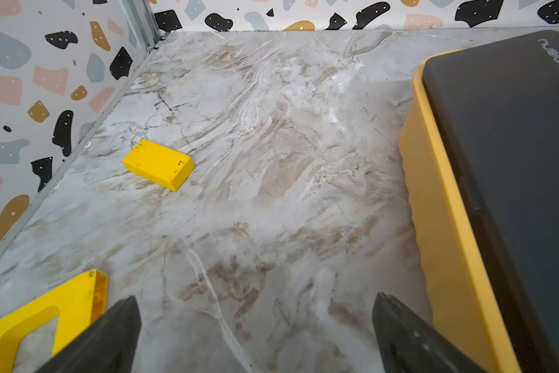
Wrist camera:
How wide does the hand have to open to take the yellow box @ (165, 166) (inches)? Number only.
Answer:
1.3
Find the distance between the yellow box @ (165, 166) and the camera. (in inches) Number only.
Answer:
8.7
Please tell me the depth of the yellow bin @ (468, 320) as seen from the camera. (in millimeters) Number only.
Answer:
101
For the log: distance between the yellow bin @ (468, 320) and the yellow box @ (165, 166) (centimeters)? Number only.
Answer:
21.8
